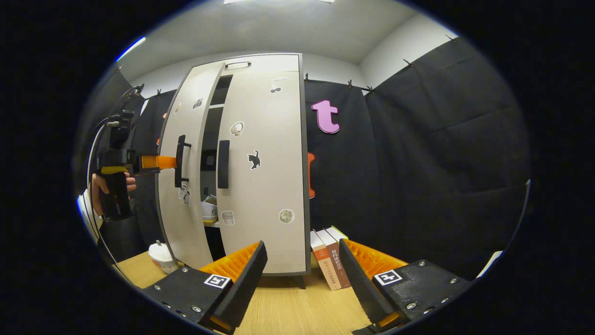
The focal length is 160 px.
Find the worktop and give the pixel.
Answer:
(298, 305)

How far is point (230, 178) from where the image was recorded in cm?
40.4

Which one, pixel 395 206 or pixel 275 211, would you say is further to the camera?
pixel 395 206

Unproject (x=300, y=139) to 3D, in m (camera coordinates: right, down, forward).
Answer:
(0.010, -0.094, 0.447)

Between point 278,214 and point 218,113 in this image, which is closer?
point 278,214

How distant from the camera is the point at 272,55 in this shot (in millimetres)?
503

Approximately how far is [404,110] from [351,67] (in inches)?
63.88

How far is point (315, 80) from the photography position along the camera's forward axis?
103.8cm

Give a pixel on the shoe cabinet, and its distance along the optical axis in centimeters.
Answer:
(260, 160), 42.3 centimeters

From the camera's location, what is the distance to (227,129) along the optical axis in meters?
0.421

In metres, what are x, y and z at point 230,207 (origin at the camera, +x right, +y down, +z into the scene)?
(-0.191, 0.127, 0.396)

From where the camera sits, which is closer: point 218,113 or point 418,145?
point 218,113

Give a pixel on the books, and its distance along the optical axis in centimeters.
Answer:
[328,265], 42.0 centimeters

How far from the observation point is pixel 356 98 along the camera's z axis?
1.051 meters

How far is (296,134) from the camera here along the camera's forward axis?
447 millimetres

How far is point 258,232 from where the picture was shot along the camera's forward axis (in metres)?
0.398

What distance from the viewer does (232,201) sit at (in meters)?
0.399

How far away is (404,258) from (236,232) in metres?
0.949

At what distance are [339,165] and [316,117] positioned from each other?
0.397 meters

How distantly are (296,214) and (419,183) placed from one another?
0.718m
